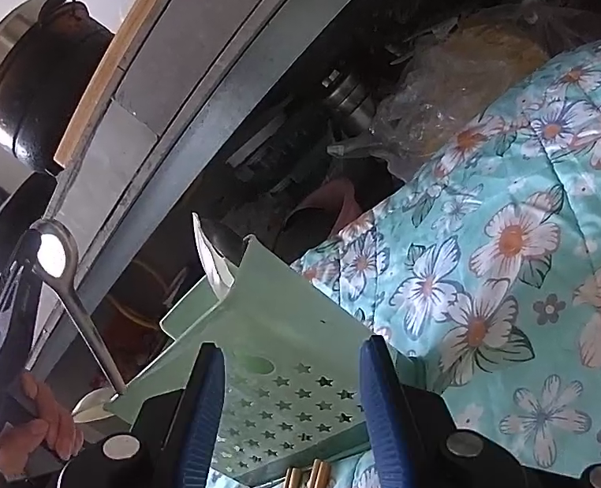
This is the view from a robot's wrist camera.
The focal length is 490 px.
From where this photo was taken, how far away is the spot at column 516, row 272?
26.6 cm
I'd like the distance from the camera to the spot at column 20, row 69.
60.0 cm
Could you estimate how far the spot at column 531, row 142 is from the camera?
32.8 cm
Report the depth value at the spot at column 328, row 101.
83.1 cm
